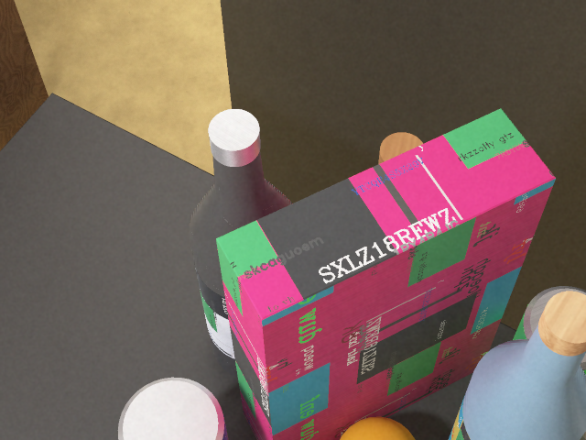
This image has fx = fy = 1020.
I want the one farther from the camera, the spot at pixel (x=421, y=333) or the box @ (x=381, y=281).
spot at pixel (x=421, y=333)

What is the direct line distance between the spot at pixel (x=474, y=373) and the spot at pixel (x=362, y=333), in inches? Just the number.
2.9

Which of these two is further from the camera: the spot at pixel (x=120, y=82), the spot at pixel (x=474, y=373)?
spot at pixel (x=120, y=82)

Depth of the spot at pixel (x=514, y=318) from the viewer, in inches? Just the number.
58.0

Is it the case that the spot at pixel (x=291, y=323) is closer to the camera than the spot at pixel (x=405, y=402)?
yep

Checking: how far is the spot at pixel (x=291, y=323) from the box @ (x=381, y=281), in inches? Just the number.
2.3

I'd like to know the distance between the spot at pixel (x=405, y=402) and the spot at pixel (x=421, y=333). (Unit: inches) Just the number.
5.3

